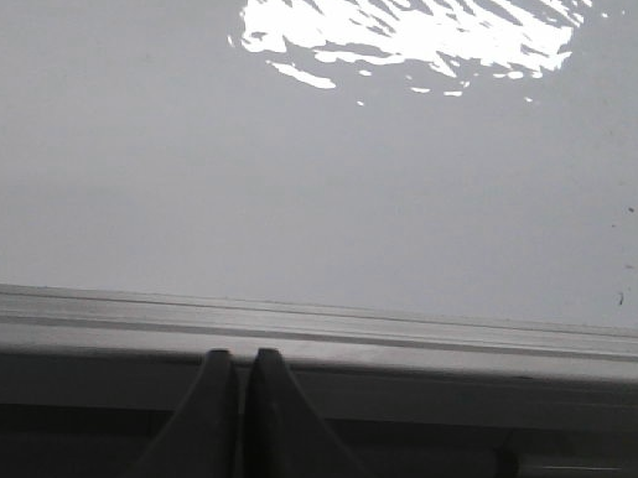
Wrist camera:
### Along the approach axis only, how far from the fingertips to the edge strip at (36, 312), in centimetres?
5.5 cm forward.

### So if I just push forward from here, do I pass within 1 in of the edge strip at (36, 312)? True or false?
false

